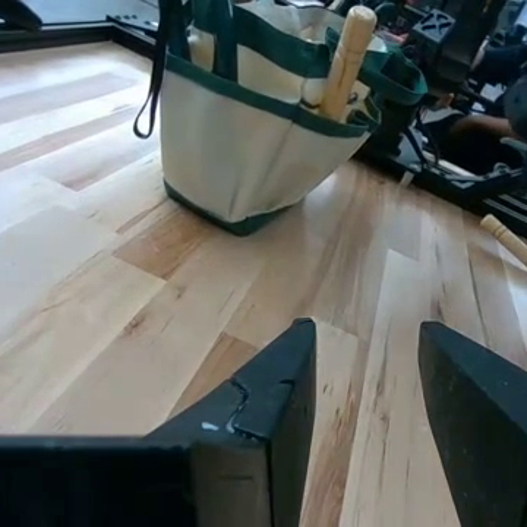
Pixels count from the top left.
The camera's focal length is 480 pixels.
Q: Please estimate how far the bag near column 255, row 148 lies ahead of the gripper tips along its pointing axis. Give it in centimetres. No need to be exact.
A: 22 centimetres
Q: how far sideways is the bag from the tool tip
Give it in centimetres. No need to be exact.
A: left: 6 centimetres
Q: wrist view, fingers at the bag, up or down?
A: up
